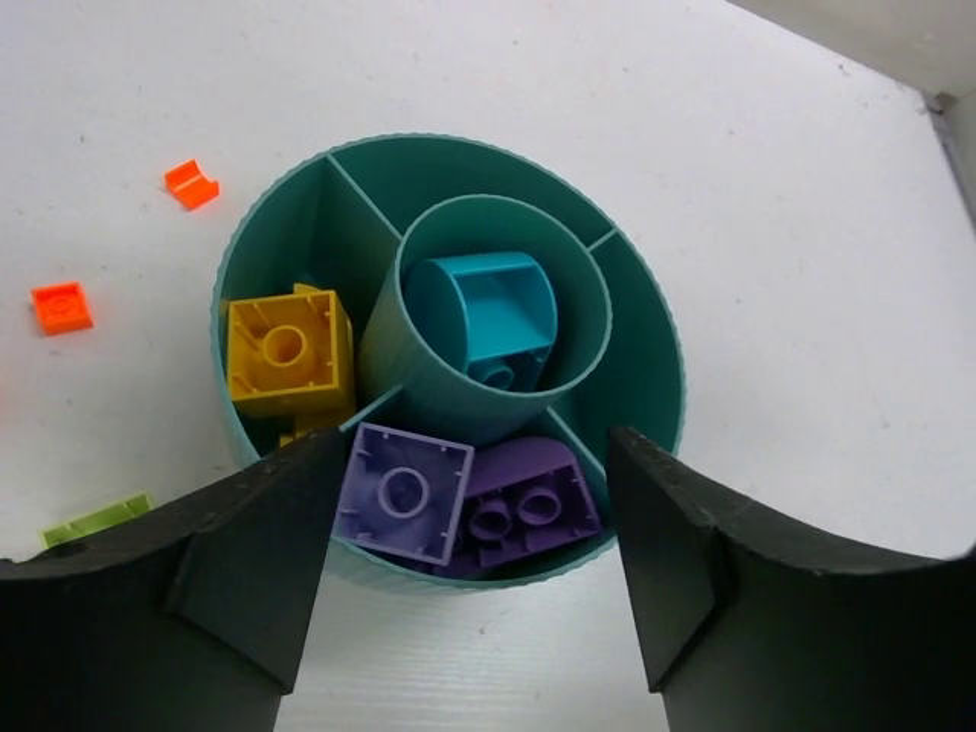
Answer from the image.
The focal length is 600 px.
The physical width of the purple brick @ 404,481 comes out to 3 cm.
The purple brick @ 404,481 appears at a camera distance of 16 cm.
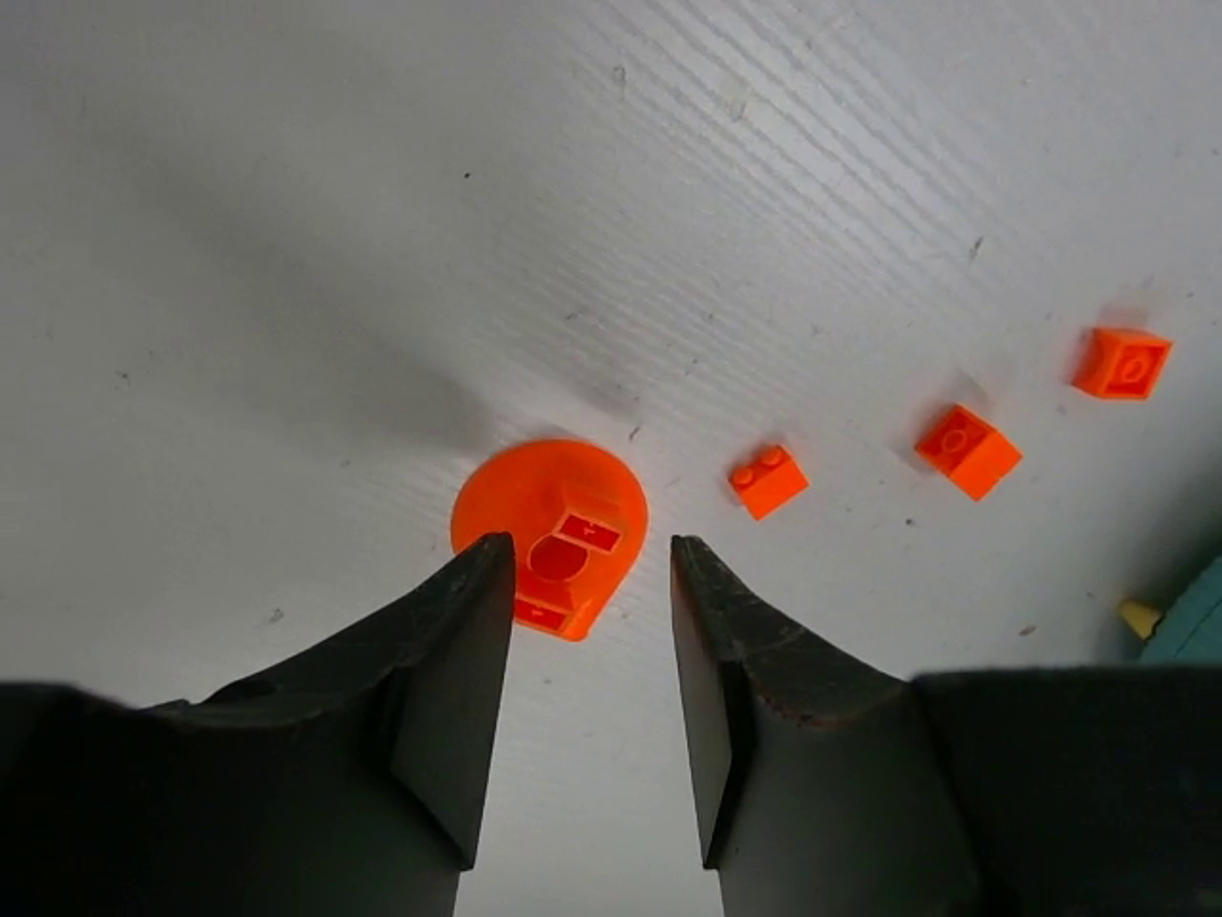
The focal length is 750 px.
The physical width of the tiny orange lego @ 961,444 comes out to 2 cm.
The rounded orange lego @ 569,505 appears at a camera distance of 16 cm.
